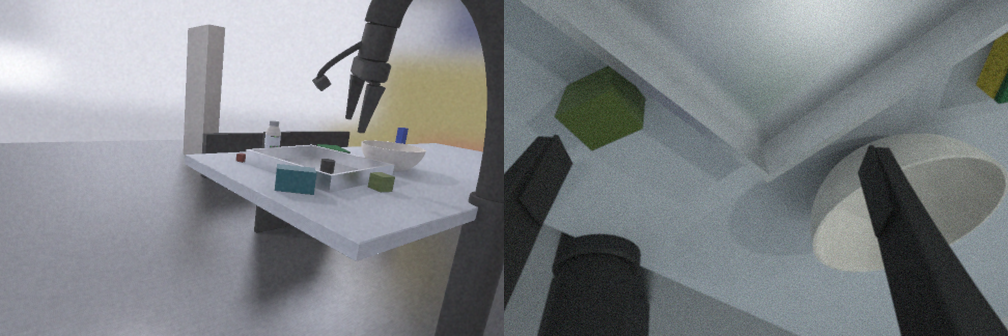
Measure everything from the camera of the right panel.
> In the direction the gripper is pointing, how far off is the bowl at (936,184)? Give it in millimeters. Just the number.
144
> Lateral shift needed to align the end effector with the block at (602,108)? Give it in millimeters.
left 80
> Depth estimate for the block at (602,108), please. Give it in millimeters. Just the number.
211
